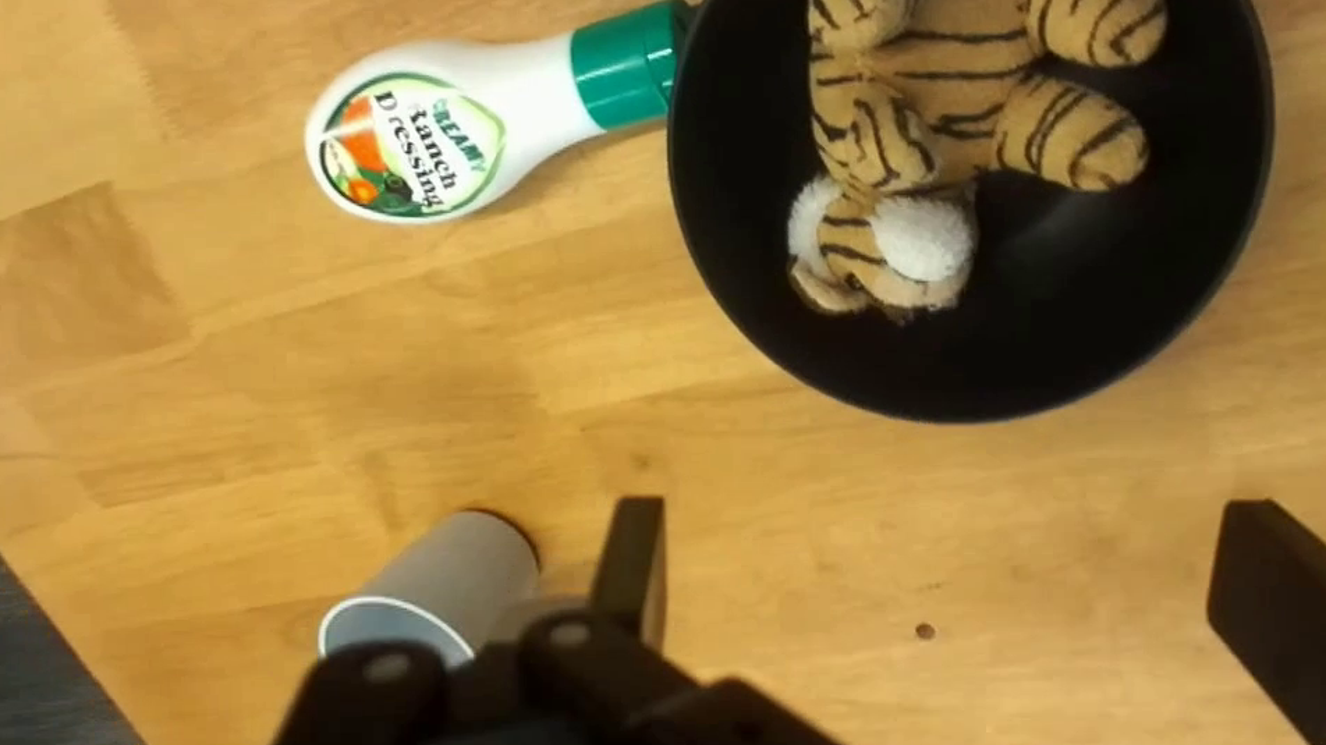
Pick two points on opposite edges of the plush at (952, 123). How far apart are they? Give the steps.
Physical span: about 9.6 cm
Edge pixels: (812, 111), (1146, 140)
Apparent span = sqrt((1146 - 812)^2 + (140 - 111)^2) = 335 px
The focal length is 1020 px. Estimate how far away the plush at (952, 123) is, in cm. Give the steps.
Distance = focal length * physical span / apparent span = 1020 * 9.6 / 335 = 29.2 cm
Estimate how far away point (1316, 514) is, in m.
0.39
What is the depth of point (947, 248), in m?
0.31
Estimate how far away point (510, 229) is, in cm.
41.4
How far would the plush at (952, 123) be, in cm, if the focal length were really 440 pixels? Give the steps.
Distance = focal length * physical span / apparent span = 440 * 9.6 / 335 = 12.6 cm
